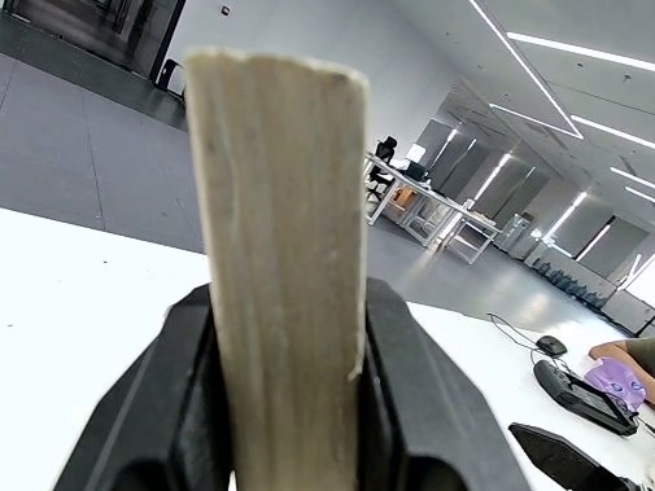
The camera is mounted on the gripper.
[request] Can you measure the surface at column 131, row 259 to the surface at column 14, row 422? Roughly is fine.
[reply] 0.22 meters
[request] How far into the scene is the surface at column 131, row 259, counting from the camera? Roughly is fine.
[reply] 0.41 meters
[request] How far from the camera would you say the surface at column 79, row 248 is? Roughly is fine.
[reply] 0.38 meters
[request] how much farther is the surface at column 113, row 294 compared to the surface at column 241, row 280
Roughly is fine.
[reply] 0.28 meters
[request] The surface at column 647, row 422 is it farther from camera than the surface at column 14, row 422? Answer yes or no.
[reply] yes
